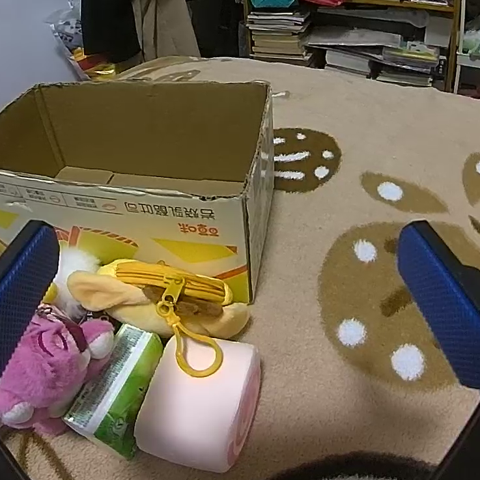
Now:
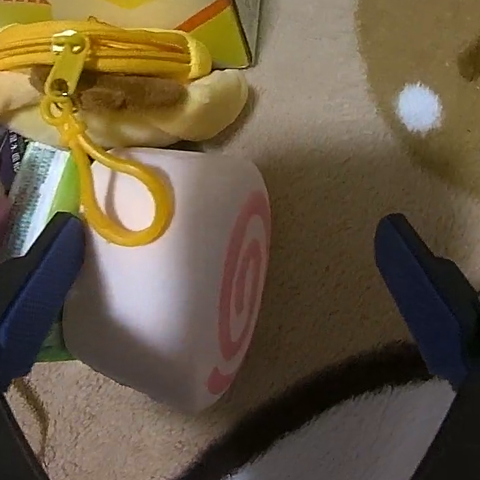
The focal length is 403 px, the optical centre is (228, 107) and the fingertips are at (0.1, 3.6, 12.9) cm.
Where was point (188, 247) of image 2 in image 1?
[229, 379]
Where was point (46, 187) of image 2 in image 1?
[135, 349]
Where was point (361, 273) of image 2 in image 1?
[310, 419]
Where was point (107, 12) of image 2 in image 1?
[174, 261]
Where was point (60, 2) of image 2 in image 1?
[145, 248]
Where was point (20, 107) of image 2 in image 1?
[131, 304]
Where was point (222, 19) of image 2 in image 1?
[241, 277]
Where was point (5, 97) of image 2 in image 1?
[125, 297]
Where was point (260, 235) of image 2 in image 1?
[256, 387]
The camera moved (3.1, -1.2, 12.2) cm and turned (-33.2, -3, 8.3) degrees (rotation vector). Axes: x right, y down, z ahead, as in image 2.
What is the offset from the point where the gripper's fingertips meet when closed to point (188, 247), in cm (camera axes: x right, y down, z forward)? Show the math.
Match in image 1: (229, 379)
Lens distortion: too large to triangulate
Depth ≈ 9.1 cm
Right of the camera ≈ -1.0 cm
Down from the camera ≈ 3.3 cm
Offset = (right, down, depth) − fingertips = (-1.0, 3.3, 9.1) − (0.1, 3.6, 12.9) = (-1.1, -0.3, -3.8) cm
If I closed now, would that point be between the fingertips? maybe
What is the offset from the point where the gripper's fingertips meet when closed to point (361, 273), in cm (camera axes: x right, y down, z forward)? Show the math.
Match in image 1: (310, 419)
Lens distortion: too large to triangulate
Depth ≈ 13.1 cm
Right of the camera ≈ 4.8 cm
Down from the camera ≈ 6.0 cm
Offset = (right, down, depth) − fingertips = (4.8, 6.0, 13.1) − (0.1, 3.6, 12.9) = (4.7, 2.4, 0.2) cm
If I closed now, would that point be between the fingertips? no
